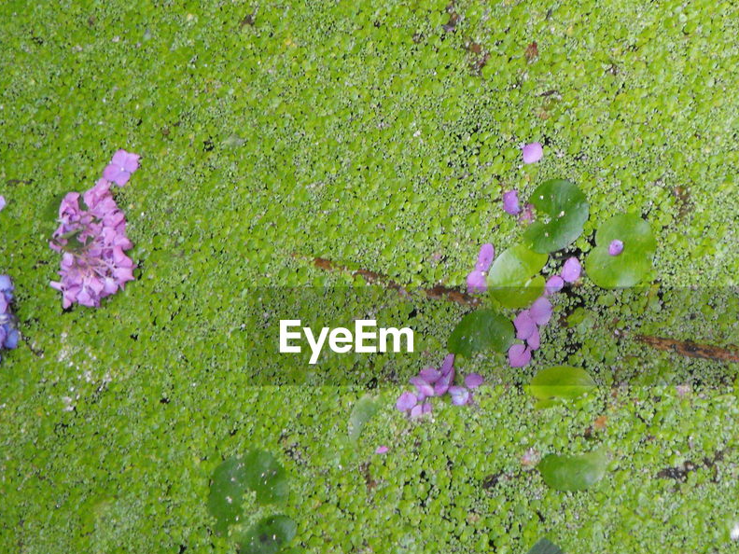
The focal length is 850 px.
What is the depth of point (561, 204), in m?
0.46
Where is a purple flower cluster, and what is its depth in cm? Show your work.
Pixel: (94, 239)
Endpoints: (80, 304), (119, 149)
Apparent size = √((119 - 80)² + (304 - 149)²) = 160 px
Real size ≈ 9.5 cm
Distance from the camera = focal length · real size / apparent size = 850 · 9.5 / 160 = 50.5 cm
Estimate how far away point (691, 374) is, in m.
0.44
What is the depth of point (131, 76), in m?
0.52
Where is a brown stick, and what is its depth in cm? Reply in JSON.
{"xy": [732, 355], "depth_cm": 43.4}
